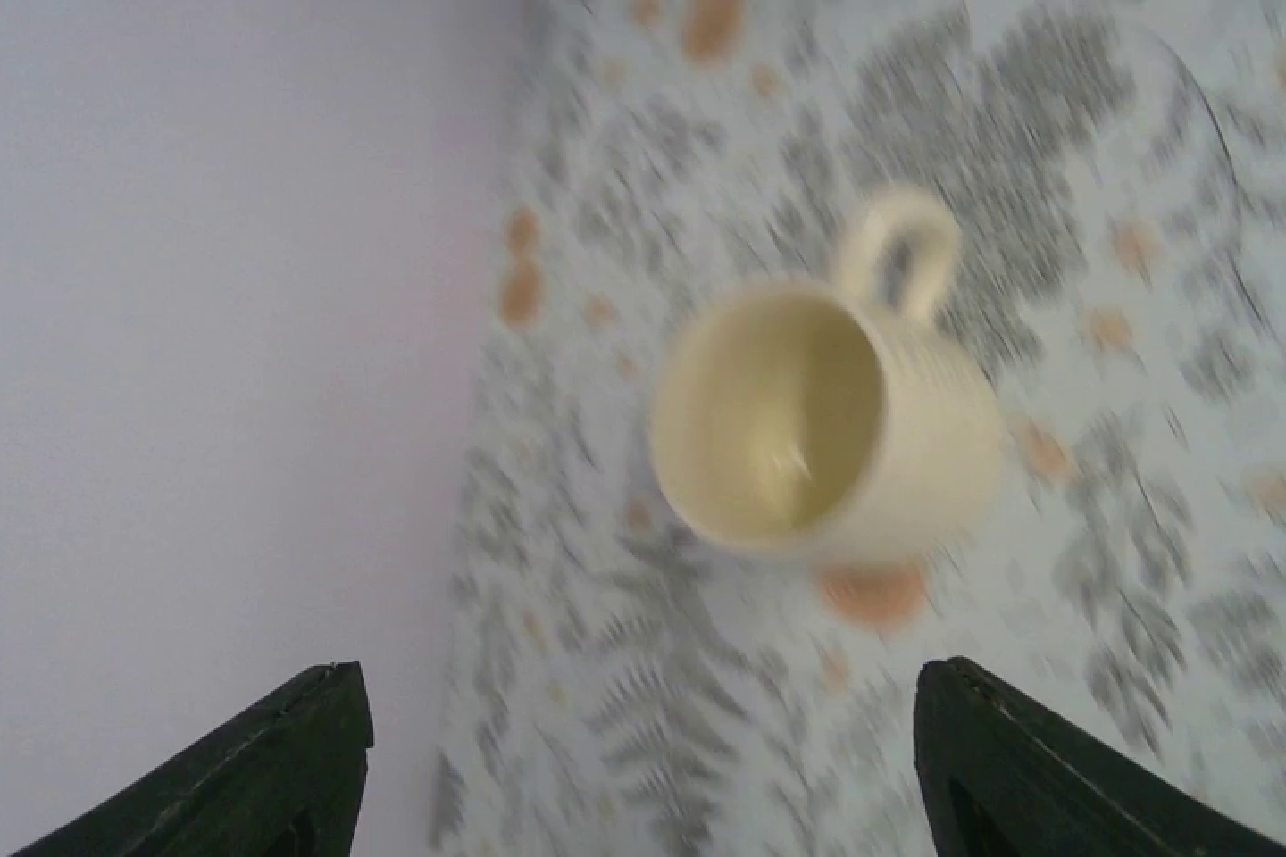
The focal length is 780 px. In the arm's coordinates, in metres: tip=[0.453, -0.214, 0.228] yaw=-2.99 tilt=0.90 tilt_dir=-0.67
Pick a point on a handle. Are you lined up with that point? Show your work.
Handle: pixel (911, 215)
Going straight down, the gripper lands at: (1071, 607)
Gap right in the picture ≈ -0.020 m
Gap up in the picture ≈ 0.126 m
Picture right, in the arm's axes = (cos(yaw), sin(yaw)) = (cos(-2.99), sin(-2.99)) = (-0.989, -0.151)
Picture up, in the arm's axes = (-sin(yaw), cos(yaw)) = (0.151, -0.989)
Move = gap right × picture right + gap up × picture up = -0.020 × (-0.989, -0.151) + 0.126 × (0.151, -0.989) = (0.039, -0.122) m
Goal = tip + move = (0.453, -0.214) + (0.039, -0.122) = (0.492, -0.336) m
Distance to move = √(0.039² + (-0.122)²) = 0.128 m
Lined up (within 0.02 m)? 0.128 ≥ 0.02, so no
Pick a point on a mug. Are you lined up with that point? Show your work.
Mug: pixel (827, 424)
Going straight down, the gripper lands at: (1071, 607)
Gap right in the picture ≈ -0.080 m
Gap up in the picture ≈ 0.072 m
Picture right, in the arm's axes = (cos(yaw), sin(yaw)) = (cos(-2.99), sin(-2.99)) = (-0.989, -0.151)
Picture up, in the arm's axes = (-sin(yaw), cos(yaw)) = (0.151, -0.989)
Move = gap right × picture right + gap up × picture up = -0.080 × (-0.989, -0.151) + 0.072 × (0.151, -0.989) = (0.090, -0.059) m
Goal = tip + move = (0.453, -0.214) + (0.090, -0.059) = (0.543, -0.273) m
Distance to move = √(0.090² + (-0.059)²) = 0.108 m
Lined up (within 0.02 m)? 0.108 ≥ 0.02, so no
